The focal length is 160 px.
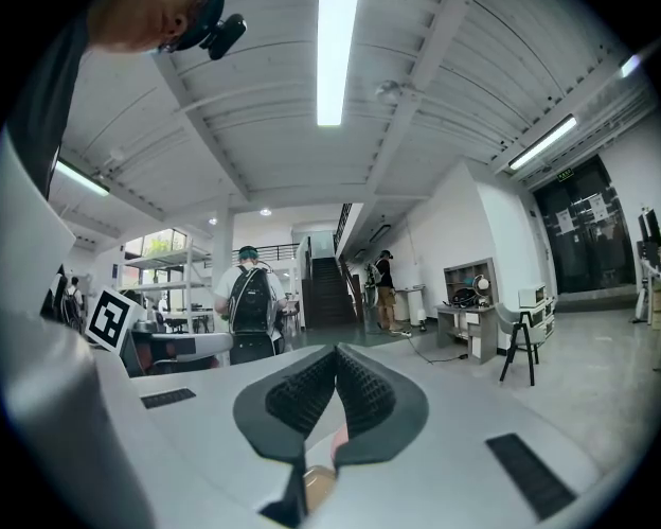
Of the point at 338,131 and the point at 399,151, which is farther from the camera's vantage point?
the point at 399,151

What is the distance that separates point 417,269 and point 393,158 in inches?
102.47

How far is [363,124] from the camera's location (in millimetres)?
1512

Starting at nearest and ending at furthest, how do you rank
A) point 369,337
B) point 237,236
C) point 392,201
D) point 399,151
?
point 399,151 → point 369,337 → point 392,201 → point 237,236

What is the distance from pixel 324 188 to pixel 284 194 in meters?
0.70

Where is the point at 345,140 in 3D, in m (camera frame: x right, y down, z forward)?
(0.190, -1.596, 1.746)

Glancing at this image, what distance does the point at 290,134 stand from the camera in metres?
1.57

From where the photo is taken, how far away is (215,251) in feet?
7.67

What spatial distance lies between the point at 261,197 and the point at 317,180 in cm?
101.0

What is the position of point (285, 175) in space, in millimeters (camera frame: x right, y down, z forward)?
(-714, -1402, 2285)

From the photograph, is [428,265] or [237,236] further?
[237,236]

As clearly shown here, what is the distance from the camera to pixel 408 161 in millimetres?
2115

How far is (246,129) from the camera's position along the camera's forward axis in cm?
139.9

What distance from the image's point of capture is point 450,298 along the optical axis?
2340 millimetres

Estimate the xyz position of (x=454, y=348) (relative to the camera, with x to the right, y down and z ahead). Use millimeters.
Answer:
(2123, 1440, 2123)

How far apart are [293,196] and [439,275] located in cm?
314.6

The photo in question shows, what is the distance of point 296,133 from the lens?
5.162 ft

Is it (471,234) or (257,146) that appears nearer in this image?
(257,146)

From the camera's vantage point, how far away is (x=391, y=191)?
2747 millimetres

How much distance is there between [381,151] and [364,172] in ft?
1.78

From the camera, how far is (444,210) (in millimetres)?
2494

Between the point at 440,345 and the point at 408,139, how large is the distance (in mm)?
3311

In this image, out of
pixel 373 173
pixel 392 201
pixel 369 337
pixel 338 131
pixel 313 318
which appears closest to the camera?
pixel 338 131
